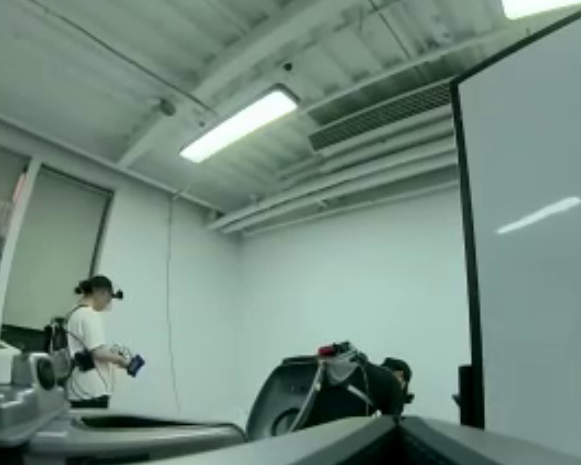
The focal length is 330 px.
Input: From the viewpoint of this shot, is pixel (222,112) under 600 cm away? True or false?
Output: True
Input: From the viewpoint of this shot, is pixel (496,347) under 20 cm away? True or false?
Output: False
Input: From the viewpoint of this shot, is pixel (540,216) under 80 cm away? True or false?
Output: True
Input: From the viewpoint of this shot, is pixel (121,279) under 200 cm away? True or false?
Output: False
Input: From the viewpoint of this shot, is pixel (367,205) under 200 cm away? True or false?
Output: False
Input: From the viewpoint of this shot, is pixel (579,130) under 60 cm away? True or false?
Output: True
